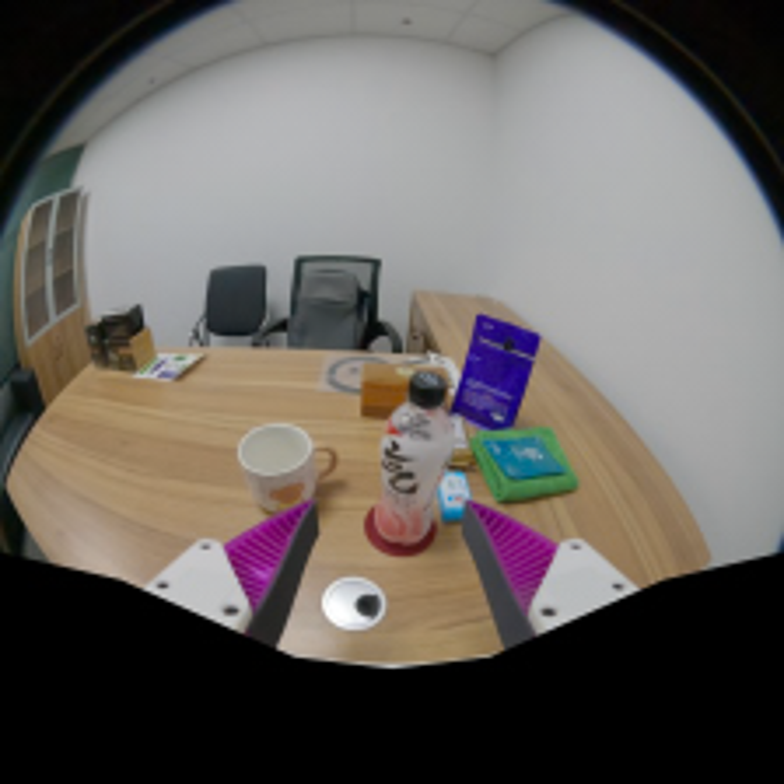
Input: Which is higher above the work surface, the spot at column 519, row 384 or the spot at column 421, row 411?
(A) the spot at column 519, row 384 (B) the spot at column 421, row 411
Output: (B) the spot at column 421, row 411
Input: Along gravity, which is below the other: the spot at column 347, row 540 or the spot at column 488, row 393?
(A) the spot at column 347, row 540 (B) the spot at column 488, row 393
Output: (A) the spot at column 347, row 540
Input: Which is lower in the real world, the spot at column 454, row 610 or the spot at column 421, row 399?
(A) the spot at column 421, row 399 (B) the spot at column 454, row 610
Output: (B) the spot at column 454, row 610
